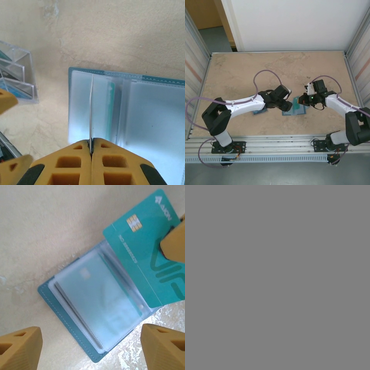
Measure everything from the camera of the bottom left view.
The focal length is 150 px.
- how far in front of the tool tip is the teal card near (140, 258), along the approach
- Approx. 50 millimetres.
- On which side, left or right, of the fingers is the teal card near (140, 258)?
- Right.
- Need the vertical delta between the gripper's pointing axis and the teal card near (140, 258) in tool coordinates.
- Offset is 31 millimetres up.
